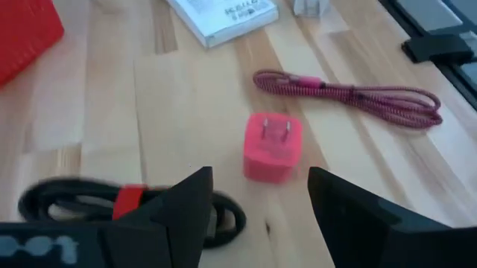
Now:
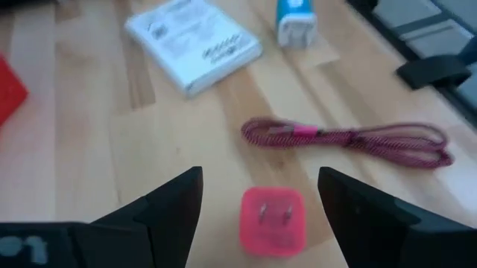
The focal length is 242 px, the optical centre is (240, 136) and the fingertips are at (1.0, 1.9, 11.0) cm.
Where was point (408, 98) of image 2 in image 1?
[409, 69]
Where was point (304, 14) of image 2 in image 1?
out of view
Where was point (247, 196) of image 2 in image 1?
[252, 118]
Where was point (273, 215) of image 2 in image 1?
[274, 133]
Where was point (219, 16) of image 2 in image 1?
out of view
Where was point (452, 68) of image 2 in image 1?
[455, 46]
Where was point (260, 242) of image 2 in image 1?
[262, 152]
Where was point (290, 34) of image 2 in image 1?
[305, 2]
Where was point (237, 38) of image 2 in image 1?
[256, 2]
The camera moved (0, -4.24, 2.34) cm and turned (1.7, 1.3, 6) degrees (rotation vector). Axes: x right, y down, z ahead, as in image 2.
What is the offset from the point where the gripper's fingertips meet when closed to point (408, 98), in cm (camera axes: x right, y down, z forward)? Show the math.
Match in image 1: (409, 69)
Lens distortion: small
With the camera's turn undone = (409, 69) rotated by (-1.7, -1.3, -6) degrees = (392, 61)
Parallax in y = 61 - 98 = -37 px
Pixels from centre = 61 - 136 = -75 px
Depth = (focal length * move down - pixels from centre * move ahead) / parallax = (242 * (-4.24) - (-75) * 2.34) / (-37) = (-1026.08 - (-175.5)) / (-37) = -850.58 / (-37) = 23.0 cm
Right of the camera ≈ 16.1 cm
Down from the camera ≈ -3.6 cm
Offset = (right, down, depth) - fingertips = (16.1, -3.6, 23.0) - (1.0, 1.9, 11.0) = (15.1, -5.5, 12.0) cm
Between the fingers? no
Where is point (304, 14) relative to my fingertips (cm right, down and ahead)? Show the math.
Match in image 1: out of view, so can't triangulate
Depth ≈ 22.3 cm
Right of the camera = (x - centre x) * depth / focal length = (304 - 240) * 22.3 / 242 = 5.9 cm
Down from the camera = (y - centre y) * depth / focal length = (14 - 136) * 22.3 / 242 = -11.2 cm
Offset = (right, down, depth) - fingertips = (5.9, -11.2, 22.3) - (1.0, 1.9, 11.0) = (4.9, -13.1, 11.3) cm
Between the fingers? no
